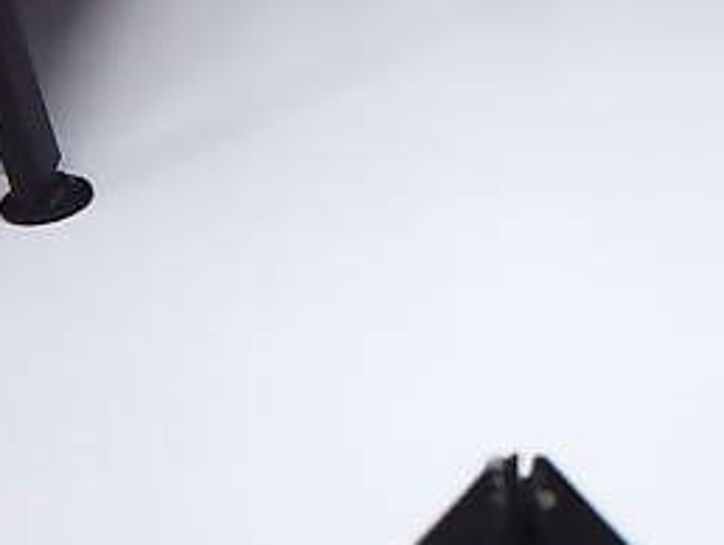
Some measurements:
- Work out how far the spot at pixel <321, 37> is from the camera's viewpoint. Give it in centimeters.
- Estimated at 52.6 centimeters.
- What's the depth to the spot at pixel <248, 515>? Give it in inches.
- 11.6 inches from the camera.
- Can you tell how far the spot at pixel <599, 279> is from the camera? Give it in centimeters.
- Looks like 35.1 centimeters.
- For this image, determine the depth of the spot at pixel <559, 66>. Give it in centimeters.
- Looks like 47.2 centimeters.
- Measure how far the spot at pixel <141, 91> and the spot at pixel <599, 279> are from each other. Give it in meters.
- 0.224 meters or so.
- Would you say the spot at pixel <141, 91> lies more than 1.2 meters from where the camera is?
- no
